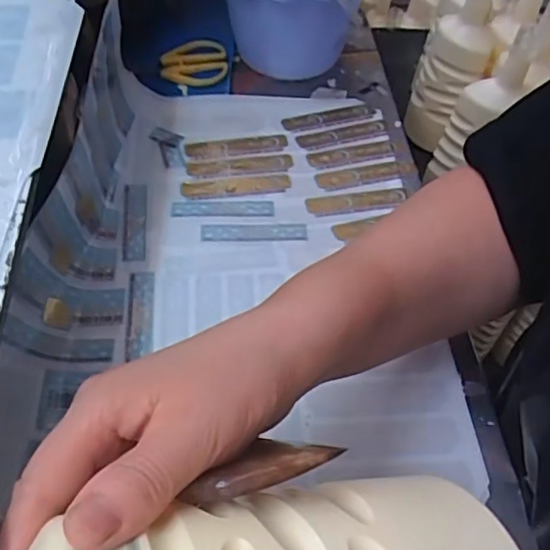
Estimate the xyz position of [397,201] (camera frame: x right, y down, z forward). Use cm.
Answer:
(10.2, -6.0, 50.9)

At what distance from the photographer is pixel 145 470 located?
195 mm

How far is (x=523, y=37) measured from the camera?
0.696 meters

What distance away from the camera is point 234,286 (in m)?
0.442

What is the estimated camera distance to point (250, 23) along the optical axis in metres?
0.546

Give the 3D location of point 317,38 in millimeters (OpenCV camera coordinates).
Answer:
(38, -211, 556)

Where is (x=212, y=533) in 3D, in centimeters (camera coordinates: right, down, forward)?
(-2.1, 8.6, 19.4)

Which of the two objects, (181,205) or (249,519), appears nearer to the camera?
(249,519)

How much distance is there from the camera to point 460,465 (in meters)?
0.363

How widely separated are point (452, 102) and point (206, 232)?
21.20 inches

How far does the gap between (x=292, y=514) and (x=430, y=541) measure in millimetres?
50

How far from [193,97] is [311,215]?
7.02 inches

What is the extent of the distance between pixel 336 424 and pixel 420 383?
65 millimetres

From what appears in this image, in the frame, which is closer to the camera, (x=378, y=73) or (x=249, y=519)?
(x=249, y=519)

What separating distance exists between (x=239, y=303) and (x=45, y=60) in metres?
0.200

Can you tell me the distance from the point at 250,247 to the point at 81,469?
0.271 meters

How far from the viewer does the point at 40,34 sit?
394 mm

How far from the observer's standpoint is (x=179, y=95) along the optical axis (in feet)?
1.872

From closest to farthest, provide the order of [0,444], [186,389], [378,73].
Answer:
[186,389] < [0,444] < [378,73]

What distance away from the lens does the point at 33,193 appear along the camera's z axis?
1.055 feet

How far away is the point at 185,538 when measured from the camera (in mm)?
189

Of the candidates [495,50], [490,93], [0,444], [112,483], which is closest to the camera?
[112,483]

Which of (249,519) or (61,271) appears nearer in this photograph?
(249,519)
